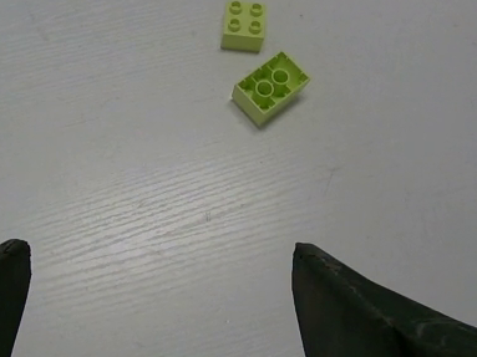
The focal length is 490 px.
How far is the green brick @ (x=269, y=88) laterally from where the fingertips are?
7.2 cm right.
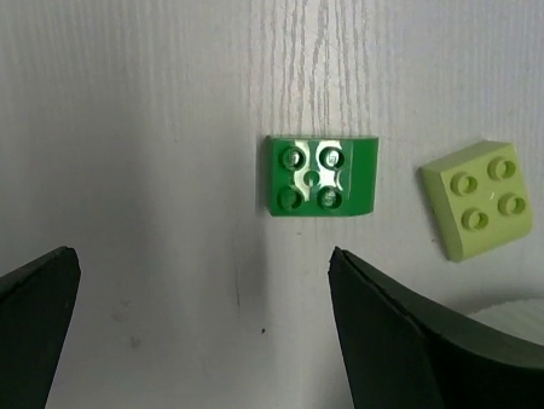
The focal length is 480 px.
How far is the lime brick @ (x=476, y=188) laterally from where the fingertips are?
10.8 cm right.
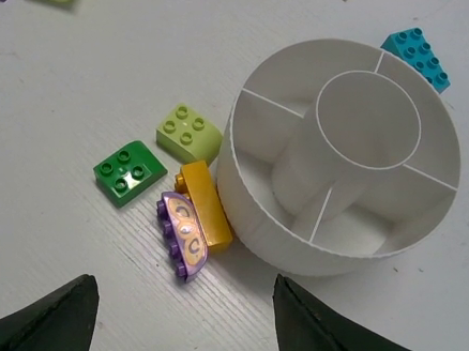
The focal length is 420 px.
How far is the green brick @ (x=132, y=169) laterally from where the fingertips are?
4.7 cm left.
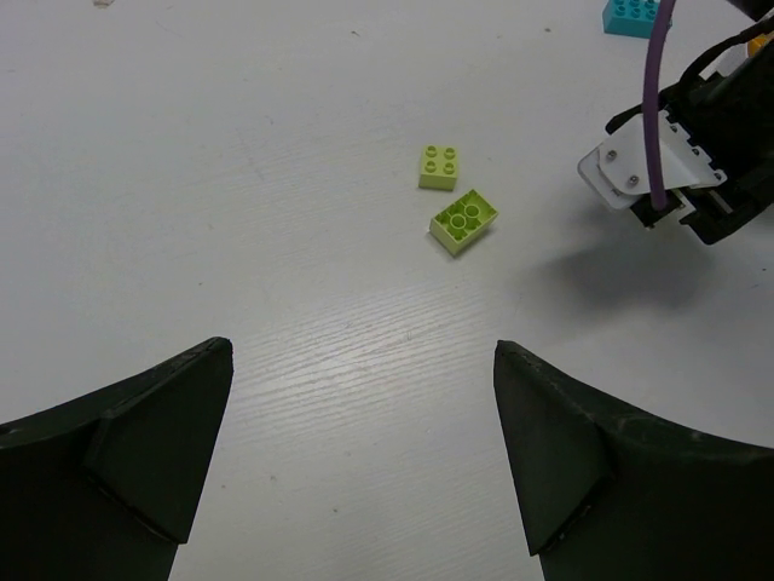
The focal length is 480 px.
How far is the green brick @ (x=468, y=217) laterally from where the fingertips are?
7.8 cm right.
